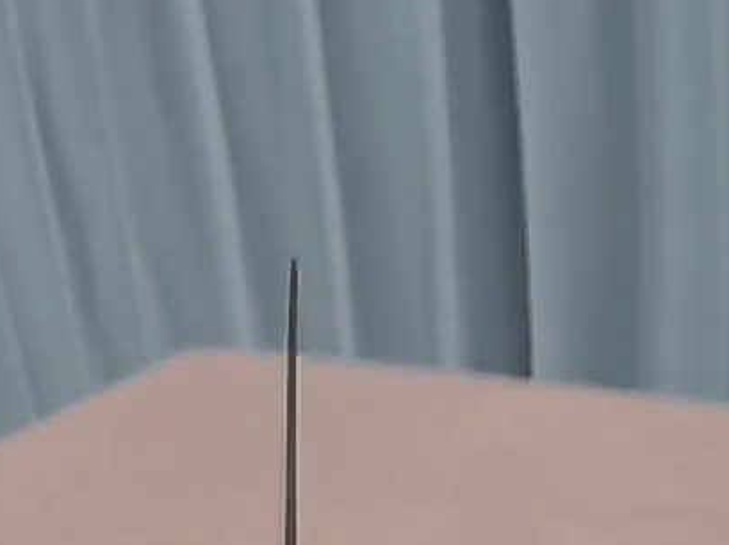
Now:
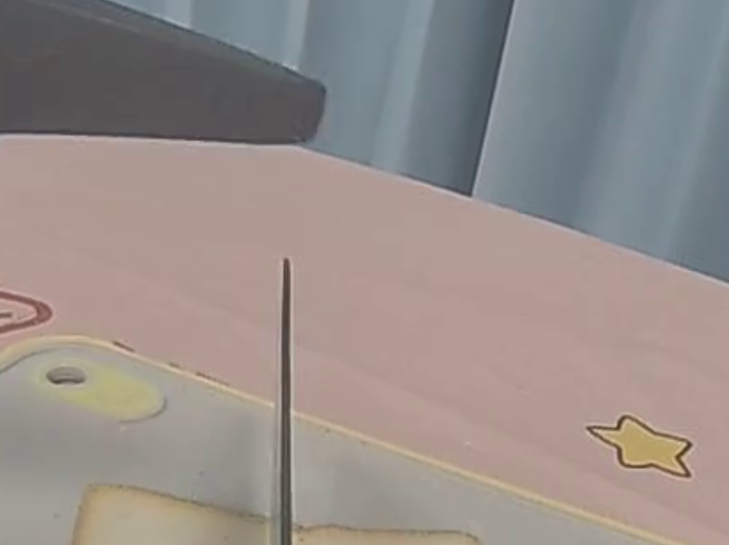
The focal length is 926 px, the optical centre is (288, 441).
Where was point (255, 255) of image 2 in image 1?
[268, 504]
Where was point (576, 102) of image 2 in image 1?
[607, 220]
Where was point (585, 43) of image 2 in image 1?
[600, 163]
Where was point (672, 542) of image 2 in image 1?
out of view
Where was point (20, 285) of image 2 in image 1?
out of view
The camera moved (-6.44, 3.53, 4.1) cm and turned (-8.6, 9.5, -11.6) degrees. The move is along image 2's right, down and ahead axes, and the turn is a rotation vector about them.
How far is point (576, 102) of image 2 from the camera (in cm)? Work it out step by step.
In image 1: (607, 220)
Lens distortion: too large to triangulate
Depth by eye ≈ 92.6 cm
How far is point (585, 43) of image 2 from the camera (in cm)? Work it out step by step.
In image 1: (600, 163)
Lens distortion: too large to triangulate
Depth by eye ≈ 89.2 cm
